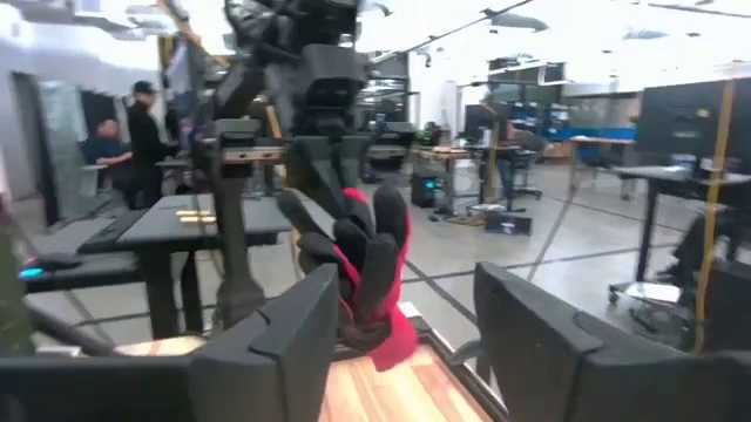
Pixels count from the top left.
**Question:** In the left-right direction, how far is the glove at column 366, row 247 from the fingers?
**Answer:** Left 0.015 m.

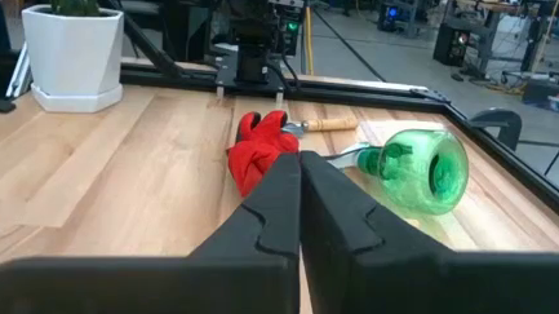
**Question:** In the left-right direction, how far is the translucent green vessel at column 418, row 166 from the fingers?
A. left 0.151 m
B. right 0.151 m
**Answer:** B. right 0.151 m

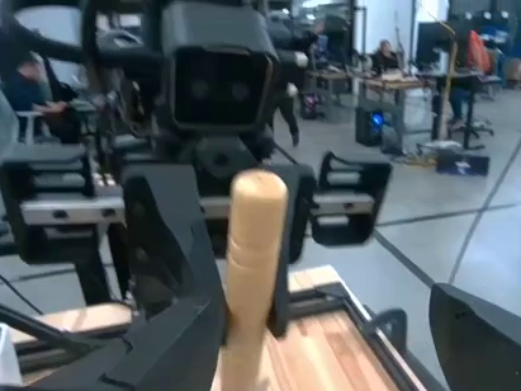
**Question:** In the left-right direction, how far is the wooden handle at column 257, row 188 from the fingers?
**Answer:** Left 0.020 m.

